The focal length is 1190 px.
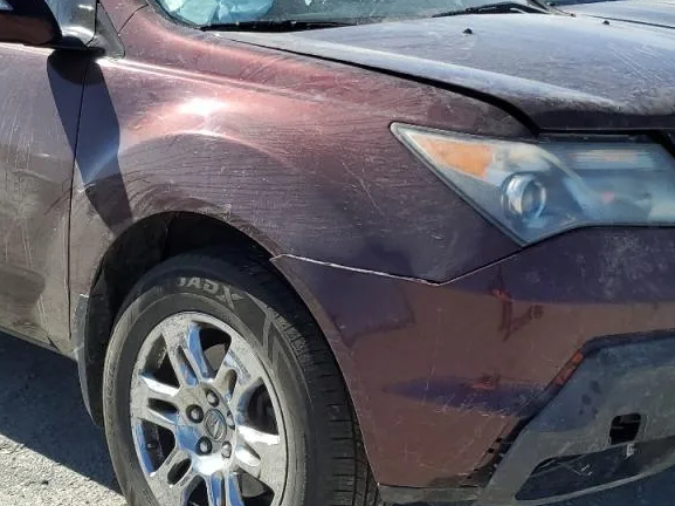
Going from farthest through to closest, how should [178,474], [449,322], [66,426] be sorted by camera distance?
1. [66,426]
2. [178,474]
3. [449,322]

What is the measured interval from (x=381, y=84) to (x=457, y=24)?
781 mm

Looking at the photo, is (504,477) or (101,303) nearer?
(504,477)

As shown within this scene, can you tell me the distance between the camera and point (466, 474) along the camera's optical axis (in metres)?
2.37

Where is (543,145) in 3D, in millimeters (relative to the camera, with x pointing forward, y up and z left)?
(2332, 210, -402)

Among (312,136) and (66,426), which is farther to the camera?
(66,426)

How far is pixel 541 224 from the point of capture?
2287 millimetres

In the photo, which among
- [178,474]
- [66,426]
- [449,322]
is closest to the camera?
[449,322]

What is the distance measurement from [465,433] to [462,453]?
0.04 metres

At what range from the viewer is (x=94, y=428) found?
3.75 meters

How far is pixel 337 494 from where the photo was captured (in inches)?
97.5

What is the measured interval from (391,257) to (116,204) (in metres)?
0.78

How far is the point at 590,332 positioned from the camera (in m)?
2.28

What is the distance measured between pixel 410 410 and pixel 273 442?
0.37 meters

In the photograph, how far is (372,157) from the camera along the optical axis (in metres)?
2.38

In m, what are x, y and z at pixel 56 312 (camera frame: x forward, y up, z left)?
(3.06, -0.15, 0.73)

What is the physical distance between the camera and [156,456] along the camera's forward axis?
2.88 m

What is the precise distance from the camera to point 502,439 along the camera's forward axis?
231 cm

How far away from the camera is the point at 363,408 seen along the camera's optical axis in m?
2.40

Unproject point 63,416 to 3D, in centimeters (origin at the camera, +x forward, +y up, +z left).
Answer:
(383, -53, 88)

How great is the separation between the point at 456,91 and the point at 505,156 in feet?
0.60

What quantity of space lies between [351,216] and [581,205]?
45cm

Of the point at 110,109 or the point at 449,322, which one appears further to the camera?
the point at 110,109
